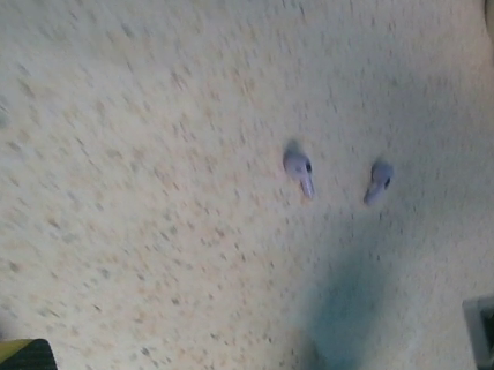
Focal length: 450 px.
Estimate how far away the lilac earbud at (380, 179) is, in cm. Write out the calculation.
Real size ≈ 2.9 cm
Opposite edges: (374, 202), (385, 162)
Apparent size = sqrt((385 - 374)^2 + (202 - 162)^2) = 41 px
Distance from the camera = focal length * real size / apparent size = 450 * 2.9 / 41 = 31.8 cm
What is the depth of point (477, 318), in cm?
23.9
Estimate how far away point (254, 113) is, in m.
0.239
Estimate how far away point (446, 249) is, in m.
0.411
